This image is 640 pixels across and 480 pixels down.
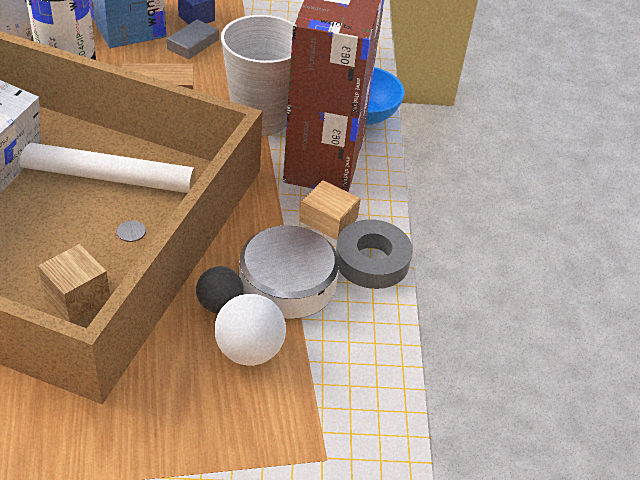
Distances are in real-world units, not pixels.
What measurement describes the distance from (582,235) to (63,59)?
164.1cm

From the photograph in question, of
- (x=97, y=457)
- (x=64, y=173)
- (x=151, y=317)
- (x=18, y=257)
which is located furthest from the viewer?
(x=64, y=173)

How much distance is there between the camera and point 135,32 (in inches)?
39.59

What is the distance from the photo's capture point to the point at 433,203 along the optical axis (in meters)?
2.256

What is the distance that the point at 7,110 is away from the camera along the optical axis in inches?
31.47

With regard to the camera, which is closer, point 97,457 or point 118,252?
point 97,457

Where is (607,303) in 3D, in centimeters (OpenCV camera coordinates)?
(67.1, 14.8, 206.3)

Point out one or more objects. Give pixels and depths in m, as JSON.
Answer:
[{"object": "ball", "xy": [250, 329], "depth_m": 0.676}, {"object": "cup", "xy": [259, 75], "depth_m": 0.851}]

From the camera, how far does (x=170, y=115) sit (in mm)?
858

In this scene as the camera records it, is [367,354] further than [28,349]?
Yes

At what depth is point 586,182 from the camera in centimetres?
236.1

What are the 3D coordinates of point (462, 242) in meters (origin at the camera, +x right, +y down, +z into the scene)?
(0.349, 0.006, 2.166)

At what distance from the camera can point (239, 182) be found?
82.8cm

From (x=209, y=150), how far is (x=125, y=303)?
254 mm

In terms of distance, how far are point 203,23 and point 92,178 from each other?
0.275 meters

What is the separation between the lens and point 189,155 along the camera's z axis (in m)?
0.883

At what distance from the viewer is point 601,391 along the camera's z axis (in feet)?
6.184

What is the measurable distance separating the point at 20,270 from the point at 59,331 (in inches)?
6.08
